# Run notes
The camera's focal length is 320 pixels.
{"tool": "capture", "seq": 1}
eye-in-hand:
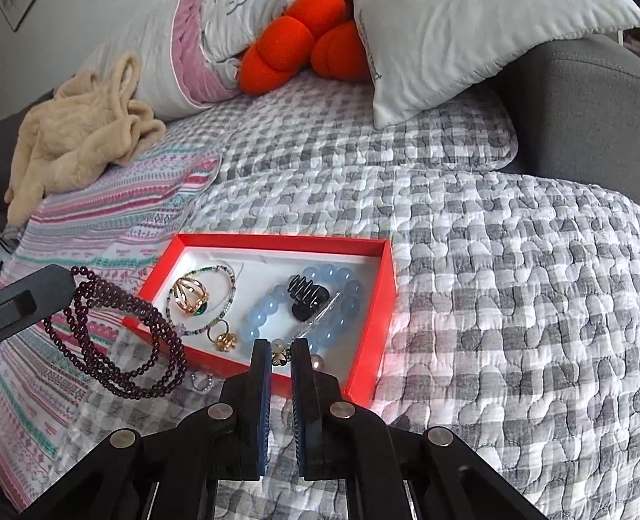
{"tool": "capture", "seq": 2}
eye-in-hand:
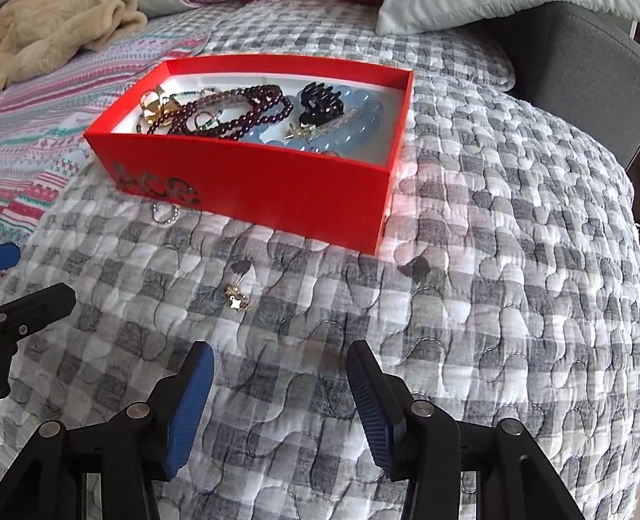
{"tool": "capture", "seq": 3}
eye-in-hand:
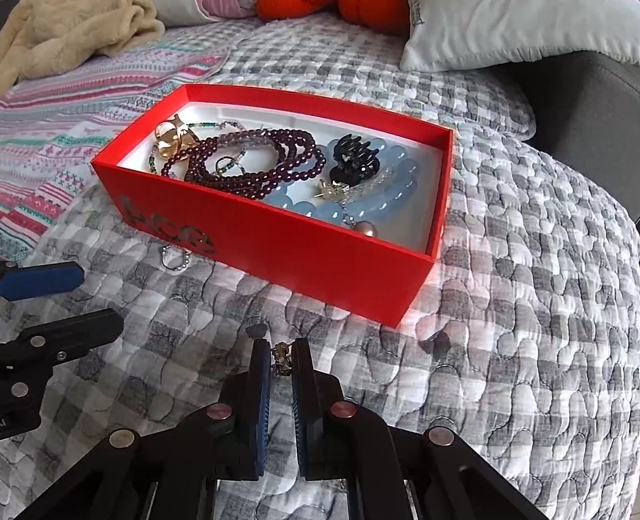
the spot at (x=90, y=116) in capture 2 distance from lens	34.6 centimeters
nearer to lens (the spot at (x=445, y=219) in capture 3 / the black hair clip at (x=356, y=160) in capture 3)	the black hair clip at (x=356, y=160) in capture 3
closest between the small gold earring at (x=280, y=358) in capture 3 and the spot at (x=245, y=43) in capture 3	the small gold earring at (x=280, y=358) in capture 3
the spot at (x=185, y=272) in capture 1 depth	24.7 centimeters
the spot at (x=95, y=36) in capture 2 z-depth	43.8 centimeters
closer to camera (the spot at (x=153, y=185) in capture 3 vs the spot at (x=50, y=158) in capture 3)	the spot at (x=153, y=185) in capture 3
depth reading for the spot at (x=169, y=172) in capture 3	15.6 centimeters
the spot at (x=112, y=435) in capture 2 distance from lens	5.7 centimeters
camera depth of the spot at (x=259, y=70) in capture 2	18.0 centimeters
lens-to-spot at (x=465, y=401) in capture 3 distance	12.6 centimeters
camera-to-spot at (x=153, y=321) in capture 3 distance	14.5 centimeters
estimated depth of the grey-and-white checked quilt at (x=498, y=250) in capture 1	22.1 centimeters
